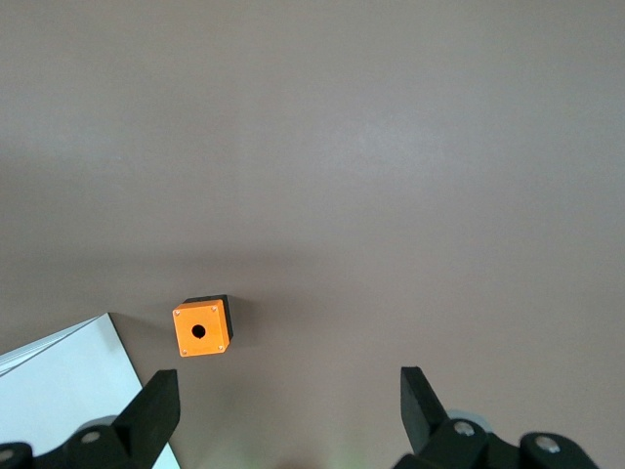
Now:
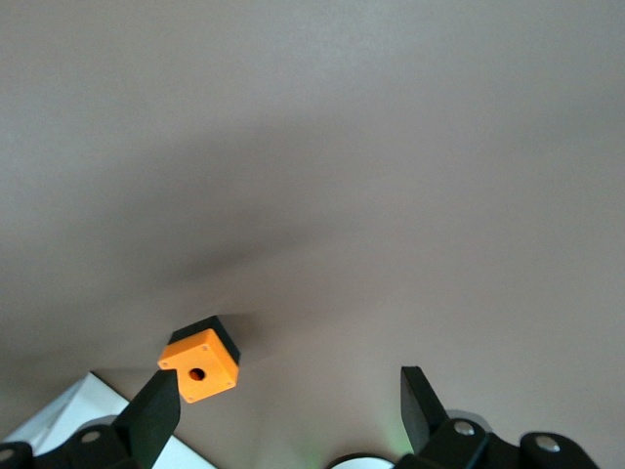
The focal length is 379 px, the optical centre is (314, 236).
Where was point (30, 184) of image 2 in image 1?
[139, 151]
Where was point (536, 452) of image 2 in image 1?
on the gripper
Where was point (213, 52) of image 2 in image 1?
[297, 106]
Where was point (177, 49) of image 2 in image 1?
[275, 97]
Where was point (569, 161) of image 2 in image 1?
[524, 253]
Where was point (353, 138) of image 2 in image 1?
[372, 189]
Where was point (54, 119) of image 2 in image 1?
[176, 115]
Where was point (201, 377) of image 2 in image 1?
[200, 335]
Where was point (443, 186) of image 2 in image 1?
[428, 243]
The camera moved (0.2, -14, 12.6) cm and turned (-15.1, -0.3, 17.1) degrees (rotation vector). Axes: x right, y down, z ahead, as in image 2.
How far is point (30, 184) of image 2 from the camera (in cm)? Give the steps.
Same point in image 1: (139, 151)
Lens distortion: small
Without the rotation = (139, 151) rotated by (15.1, 0.3, -17.1) degrees = (93, 101)
Disparity in y = 101 - 184 = -83 px
Pixels from centre = 101 - 236 = -135 px
Depth = (focal length × move down - pixels from centre × move ahead) / disparity = (379 × (-14) - (-135) × 12.6) / (-83) = (-5306 - (-1701)) / (-83) = -3605 / (-83) = 43.4 cm
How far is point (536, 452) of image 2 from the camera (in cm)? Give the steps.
Same point in image 1: it moves with the camera, so can't triangulate
Depth by eye ≈ 9.2 cm
